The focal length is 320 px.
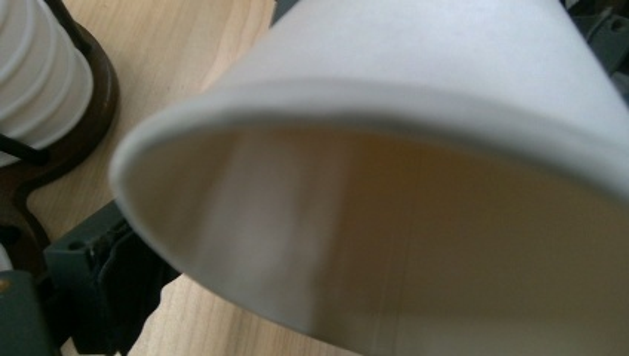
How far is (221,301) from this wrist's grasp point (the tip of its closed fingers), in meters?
0.095

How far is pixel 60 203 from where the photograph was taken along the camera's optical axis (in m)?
0.161

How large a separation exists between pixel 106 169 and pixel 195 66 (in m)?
0.078

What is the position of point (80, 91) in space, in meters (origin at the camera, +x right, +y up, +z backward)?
(-0.117, 0.043, -0.159)

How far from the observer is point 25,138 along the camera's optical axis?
5.65 inches

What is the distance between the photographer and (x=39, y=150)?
151 mm

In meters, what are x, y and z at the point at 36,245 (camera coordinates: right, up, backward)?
(-0.128, -0.031, -0.147)

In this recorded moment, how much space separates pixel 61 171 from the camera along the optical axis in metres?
0.161

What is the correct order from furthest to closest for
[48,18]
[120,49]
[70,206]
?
[120,49], [70,206], [48,18]

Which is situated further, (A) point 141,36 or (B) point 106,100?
(A) point 141,36

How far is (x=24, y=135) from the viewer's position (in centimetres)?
14.2

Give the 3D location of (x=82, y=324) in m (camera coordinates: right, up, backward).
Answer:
(-0.039, -0.024, -0.054)

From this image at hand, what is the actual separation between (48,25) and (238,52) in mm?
93

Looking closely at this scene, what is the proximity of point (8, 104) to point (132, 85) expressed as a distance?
6.5cm

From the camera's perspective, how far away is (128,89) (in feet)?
0.603

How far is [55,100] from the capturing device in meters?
0.145

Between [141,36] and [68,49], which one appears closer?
[68,49]

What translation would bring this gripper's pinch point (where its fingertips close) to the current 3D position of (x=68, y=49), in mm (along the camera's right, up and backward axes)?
(-126, 63, -40)

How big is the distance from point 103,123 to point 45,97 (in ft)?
0.100

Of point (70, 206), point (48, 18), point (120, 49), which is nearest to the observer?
point (48, 18)

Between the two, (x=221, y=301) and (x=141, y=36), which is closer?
(x=221, y=301)

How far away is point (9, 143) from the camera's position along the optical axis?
0.135 meters

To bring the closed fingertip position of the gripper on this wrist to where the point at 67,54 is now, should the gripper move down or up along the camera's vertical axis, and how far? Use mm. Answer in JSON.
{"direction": "up", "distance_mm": 60}

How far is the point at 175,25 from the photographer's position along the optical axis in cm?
20.1

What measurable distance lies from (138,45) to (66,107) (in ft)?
0.207
